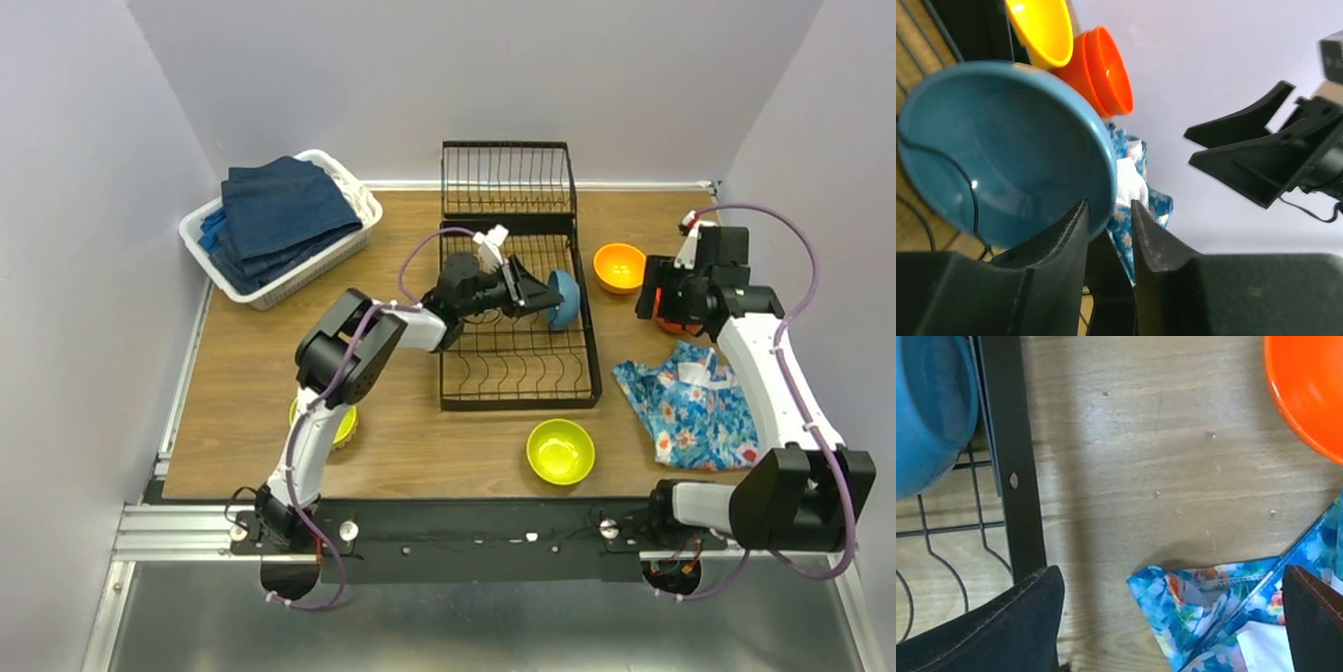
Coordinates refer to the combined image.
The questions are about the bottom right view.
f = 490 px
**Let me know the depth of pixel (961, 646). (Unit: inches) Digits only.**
3.6

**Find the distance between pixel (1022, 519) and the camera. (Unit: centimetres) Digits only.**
26.3

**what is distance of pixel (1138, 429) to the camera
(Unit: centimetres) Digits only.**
29.7

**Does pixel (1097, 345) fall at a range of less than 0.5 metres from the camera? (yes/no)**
yes

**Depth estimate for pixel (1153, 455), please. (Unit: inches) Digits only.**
11.7

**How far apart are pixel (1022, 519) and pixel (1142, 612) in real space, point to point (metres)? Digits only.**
0.095

